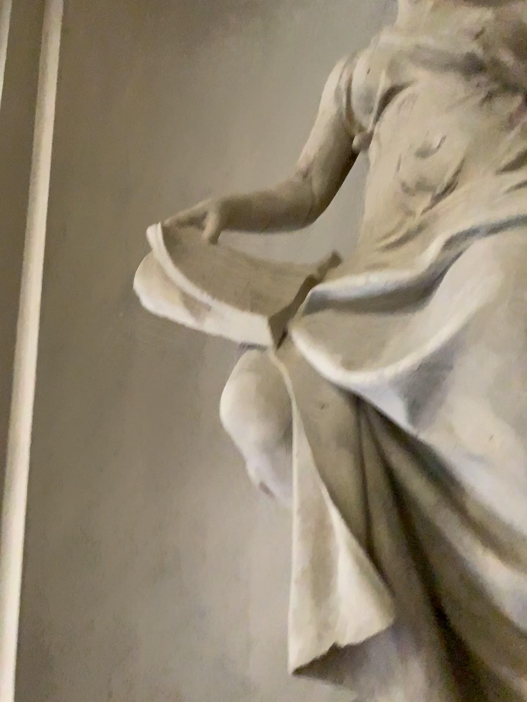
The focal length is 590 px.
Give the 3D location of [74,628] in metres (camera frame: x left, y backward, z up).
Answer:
(0.72, -2.23, -1.06)

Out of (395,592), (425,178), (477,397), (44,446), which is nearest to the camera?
(477,397)

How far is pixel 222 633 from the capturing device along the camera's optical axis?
93.9 inches

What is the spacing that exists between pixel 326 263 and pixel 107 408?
4.27ft

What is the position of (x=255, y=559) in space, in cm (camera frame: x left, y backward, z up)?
(4, -245, -88)

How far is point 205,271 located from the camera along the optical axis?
1562 mm

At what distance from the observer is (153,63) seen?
312 cm

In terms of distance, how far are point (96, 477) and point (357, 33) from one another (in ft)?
8.35

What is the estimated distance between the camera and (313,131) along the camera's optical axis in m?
2.26

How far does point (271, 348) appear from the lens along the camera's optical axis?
4.55 ft

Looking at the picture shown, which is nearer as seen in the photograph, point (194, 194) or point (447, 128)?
point (447, 128)

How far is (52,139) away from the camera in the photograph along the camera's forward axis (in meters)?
2.68

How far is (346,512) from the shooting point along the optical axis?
1.16 meters

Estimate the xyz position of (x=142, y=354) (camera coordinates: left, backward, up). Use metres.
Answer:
(0.55, -2.64, -0.02)

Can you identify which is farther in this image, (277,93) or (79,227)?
(277,93)

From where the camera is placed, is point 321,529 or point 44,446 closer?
point 321,529

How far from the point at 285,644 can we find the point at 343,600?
143 cm

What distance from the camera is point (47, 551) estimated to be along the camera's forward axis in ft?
7.36

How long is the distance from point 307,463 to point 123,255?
1.82 m

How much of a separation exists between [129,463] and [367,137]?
1613 millimetres

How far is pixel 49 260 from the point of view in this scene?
2.53 meters

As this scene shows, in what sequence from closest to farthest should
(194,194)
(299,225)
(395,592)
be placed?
(395,592)
(299,225)
(194,194)

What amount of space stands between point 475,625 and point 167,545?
5.00ft
